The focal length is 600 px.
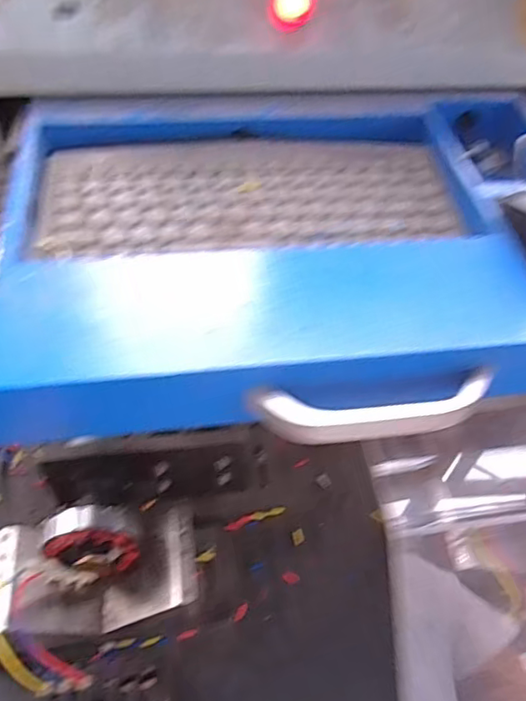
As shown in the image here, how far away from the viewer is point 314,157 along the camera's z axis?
487mm

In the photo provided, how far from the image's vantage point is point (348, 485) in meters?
0.671

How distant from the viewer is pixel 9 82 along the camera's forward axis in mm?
507

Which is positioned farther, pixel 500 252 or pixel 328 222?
pixel 328 222

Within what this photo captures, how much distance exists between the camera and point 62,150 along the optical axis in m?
0.483

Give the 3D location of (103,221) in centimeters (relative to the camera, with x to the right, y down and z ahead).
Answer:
(-10.5, -8.4, 43.4)

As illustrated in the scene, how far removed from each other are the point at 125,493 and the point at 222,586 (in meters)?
0.134

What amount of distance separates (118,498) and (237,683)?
208 millimetres

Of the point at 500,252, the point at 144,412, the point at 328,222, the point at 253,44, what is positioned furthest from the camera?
the point at 253,44

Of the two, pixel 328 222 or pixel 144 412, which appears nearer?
pixel 144 412

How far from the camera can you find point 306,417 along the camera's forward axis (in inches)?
12.57

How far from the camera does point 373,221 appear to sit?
0.439 metres

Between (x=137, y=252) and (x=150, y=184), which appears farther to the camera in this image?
(x=150, y=184)

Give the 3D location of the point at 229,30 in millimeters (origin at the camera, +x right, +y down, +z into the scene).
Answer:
(-21, -242, 500)

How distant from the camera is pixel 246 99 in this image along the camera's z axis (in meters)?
0.523

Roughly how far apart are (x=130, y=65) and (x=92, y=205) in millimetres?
133

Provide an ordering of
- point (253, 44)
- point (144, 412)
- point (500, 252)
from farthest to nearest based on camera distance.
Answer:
point (253, 44), point (500, 252), point (144, 412)

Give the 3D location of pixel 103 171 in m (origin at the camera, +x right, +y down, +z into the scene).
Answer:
(-0.113, -0.126, 0.470)

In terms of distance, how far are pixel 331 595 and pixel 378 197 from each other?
39.3 centimetres

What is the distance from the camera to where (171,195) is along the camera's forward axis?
1.492 ft

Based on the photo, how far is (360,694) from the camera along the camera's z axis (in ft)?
1.763

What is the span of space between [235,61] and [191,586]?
44.7 centimetres

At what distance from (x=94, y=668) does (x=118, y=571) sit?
0.285 feet
